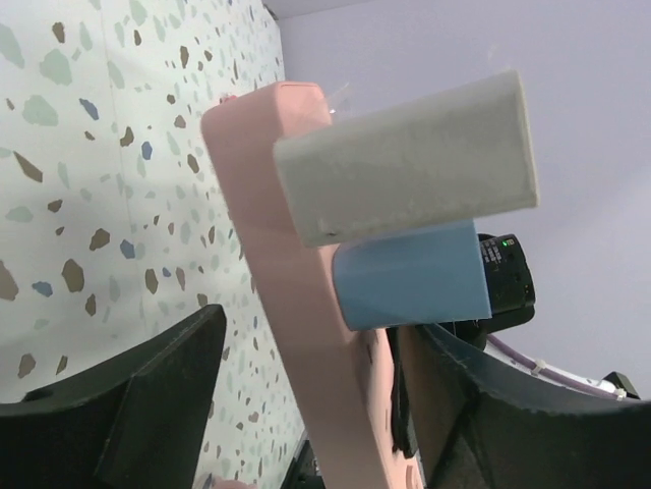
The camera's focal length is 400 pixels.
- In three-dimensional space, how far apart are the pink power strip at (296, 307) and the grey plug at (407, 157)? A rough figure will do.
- 6 centimetres
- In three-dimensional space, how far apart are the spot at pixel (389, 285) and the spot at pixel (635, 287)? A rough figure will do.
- 79 centimetres
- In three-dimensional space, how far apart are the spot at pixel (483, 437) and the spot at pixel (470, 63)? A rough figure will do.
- 79 centimetres
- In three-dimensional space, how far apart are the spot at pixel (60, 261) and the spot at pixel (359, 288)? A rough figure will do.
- 18 centimetres
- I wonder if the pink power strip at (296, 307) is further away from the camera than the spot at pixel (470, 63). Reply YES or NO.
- NO
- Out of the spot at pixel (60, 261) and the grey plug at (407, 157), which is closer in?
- The grey plug at (407, 157)
